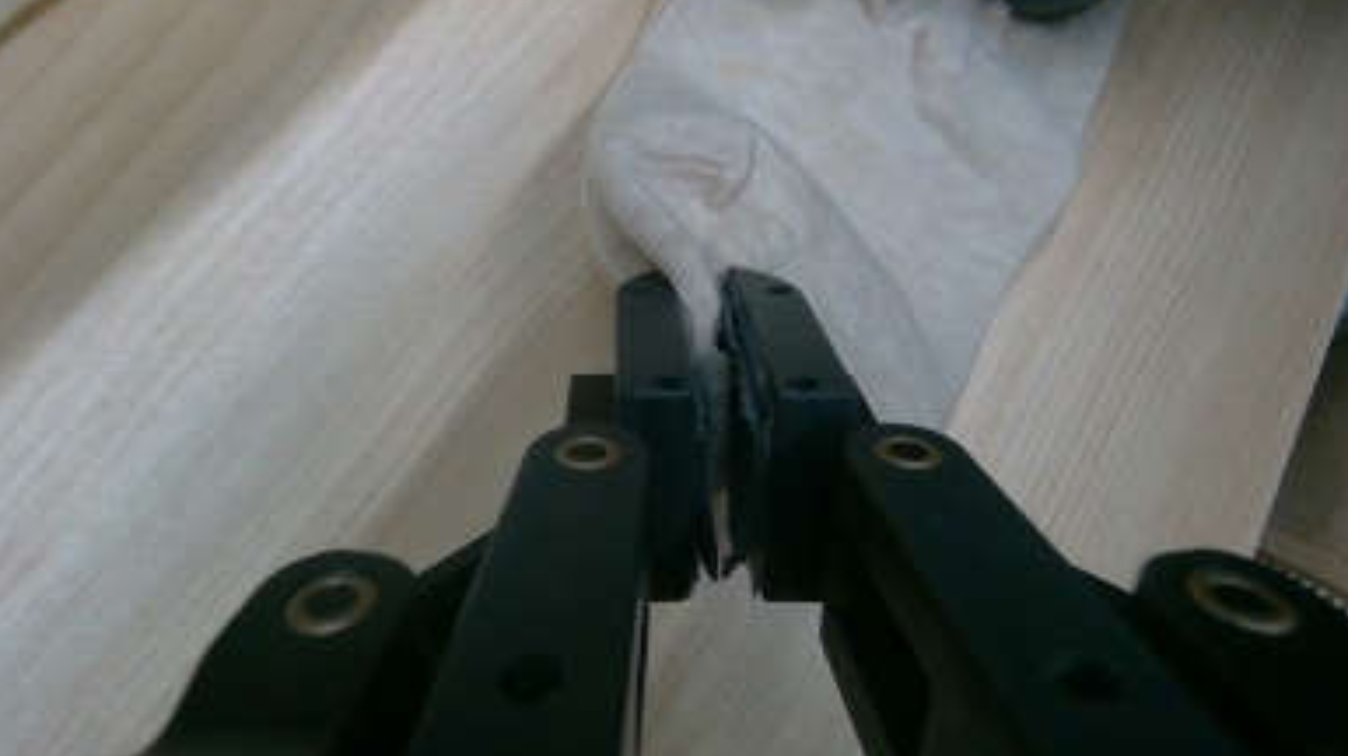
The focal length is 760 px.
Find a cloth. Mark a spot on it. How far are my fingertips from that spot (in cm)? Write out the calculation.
Where the fingertips would meet: at (712, 397), depth ≈ 11.4 cm
Cloth: at (842, 124), depth ≈ 14.2 cm
Forward = object depth − fingertip depth = 14.2 − 11.4 = 2.8 cm
Right of the fingertips ≈ 2.7 cm
Down from the fingertips ≈ -4.9 cm
Straight-line distance = √(forward² + right² + down²) = √(2.8² + 2.7² + (-4.9)²) = 6.3 cm
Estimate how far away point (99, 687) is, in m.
0.11
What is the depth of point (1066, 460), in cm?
14.3
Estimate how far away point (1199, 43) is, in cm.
17.3
